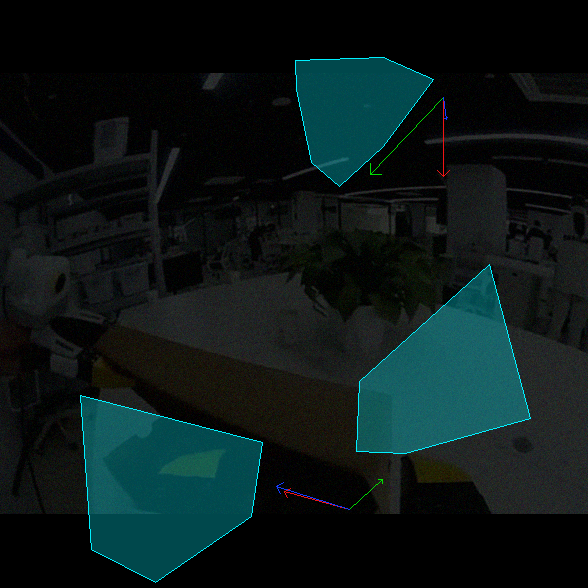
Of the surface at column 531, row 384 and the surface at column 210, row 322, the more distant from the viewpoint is the surface at column 210, row 322.
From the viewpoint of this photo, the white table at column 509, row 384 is 43 centimeters away.
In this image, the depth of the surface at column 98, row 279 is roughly 177 centimeters.
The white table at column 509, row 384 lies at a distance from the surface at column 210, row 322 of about 94 centimeters.
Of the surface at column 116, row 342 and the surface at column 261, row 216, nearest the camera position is the surface at column 116, row 342.
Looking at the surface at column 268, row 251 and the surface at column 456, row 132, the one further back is the surface at column 268, row 251.
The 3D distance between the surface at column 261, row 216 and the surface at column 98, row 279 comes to 501 centimeters.
